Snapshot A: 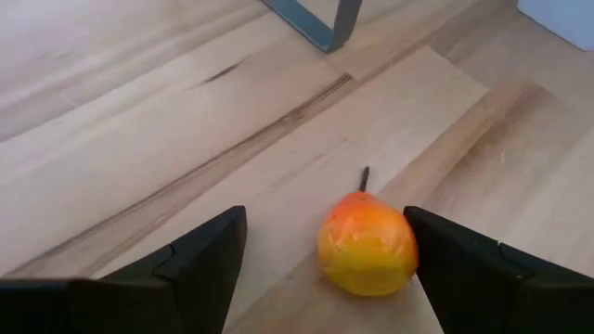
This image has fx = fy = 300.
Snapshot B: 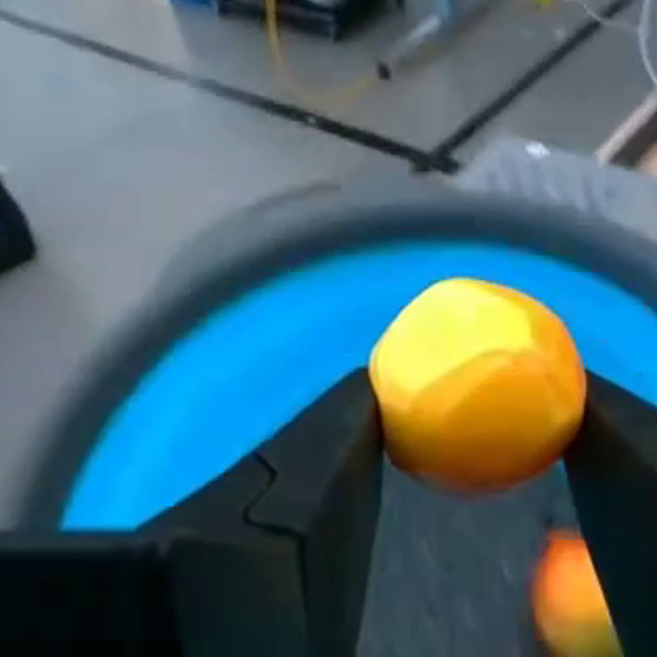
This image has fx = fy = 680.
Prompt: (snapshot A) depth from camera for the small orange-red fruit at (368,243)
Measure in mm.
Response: ~88 millimeters

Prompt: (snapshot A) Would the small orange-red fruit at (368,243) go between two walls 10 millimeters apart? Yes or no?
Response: No

